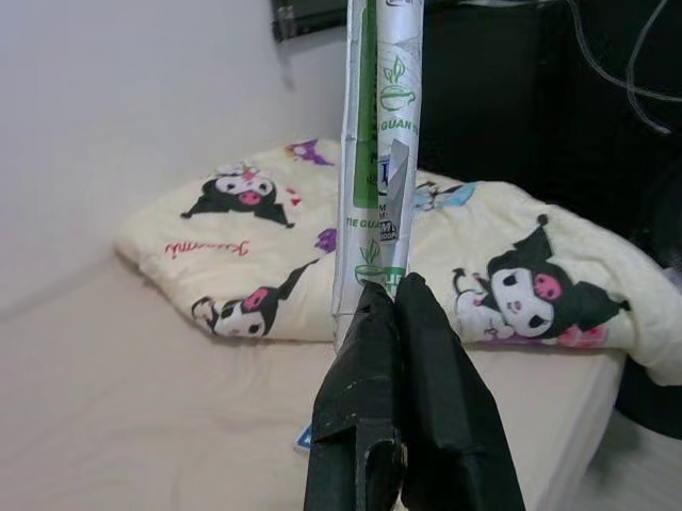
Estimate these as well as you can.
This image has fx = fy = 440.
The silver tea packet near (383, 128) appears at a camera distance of 12.4 cm.
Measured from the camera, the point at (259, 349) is 67.4 cm away.
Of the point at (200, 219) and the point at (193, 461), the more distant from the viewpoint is the point at (200, 219).
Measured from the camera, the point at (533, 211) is 71.8 cm away.
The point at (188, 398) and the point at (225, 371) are 6.4 cm apart.
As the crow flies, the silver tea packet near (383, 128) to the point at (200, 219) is 78.7 cm.
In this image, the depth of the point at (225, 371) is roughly 64.5 cm.
